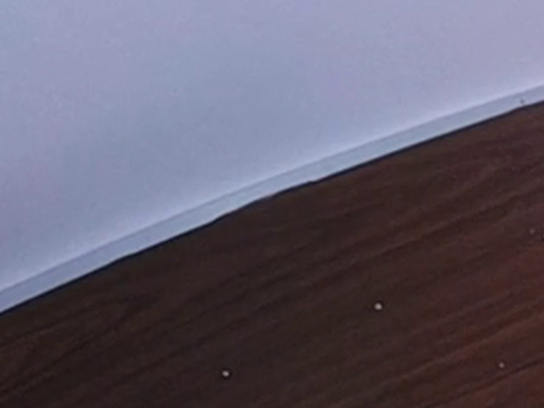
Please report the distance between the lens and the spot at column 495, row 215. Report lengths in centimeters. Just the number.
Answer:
50.8
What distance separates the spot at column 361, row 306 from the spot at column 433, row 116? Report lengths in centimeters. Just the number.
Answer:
23.0
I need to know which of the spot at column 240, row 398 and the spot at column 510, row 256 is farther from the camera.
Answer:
spot at column 510, row 256
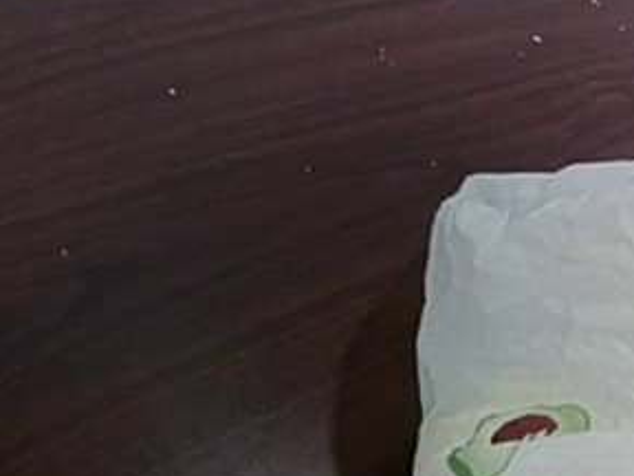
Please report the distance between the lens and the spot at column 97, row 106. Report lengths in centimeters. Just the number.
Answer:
39.3
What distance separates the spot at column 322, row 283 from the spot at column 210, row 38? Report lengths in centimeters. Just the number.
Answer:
18.5
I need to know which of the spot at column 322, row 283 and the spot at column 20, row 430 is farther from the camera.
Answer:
spot at column 322, row 283
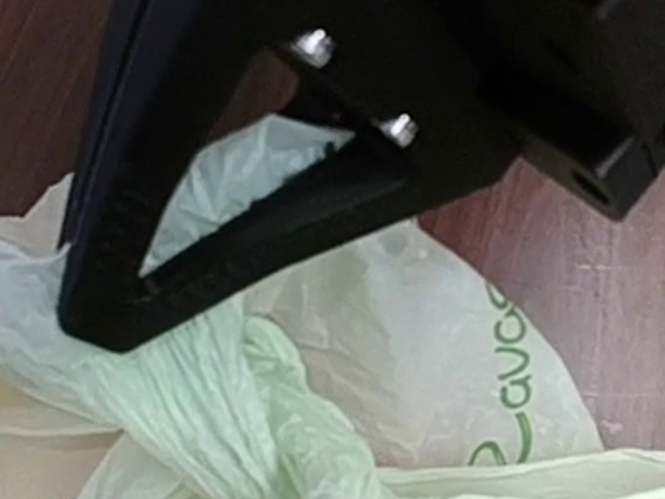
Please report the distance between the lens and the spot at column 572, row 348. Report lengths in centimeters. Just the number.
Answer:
25.7
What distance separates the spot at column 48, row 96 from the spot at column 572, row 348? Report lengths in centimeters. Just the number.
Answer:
27.4
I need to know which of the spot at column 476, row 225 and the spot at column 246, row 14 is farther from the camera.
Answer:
spot at column 476, row 225
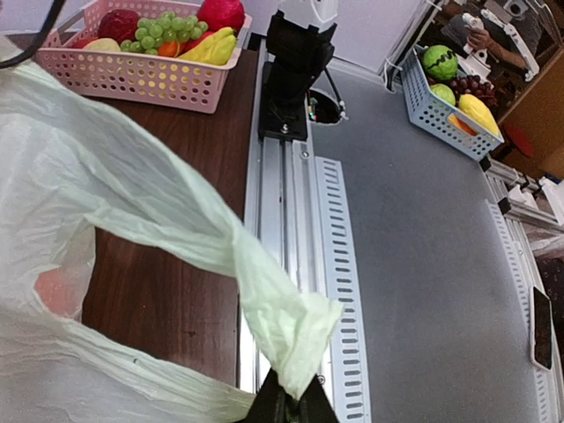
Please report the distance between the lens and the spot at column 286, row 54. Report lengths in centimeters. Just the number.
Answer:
34.7
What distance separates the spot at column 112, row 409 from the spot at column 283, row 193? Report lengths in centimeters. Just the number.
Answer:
28.8
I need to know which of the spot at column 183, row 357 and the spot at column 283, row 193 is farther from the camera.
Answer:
spot at column 283, row 193
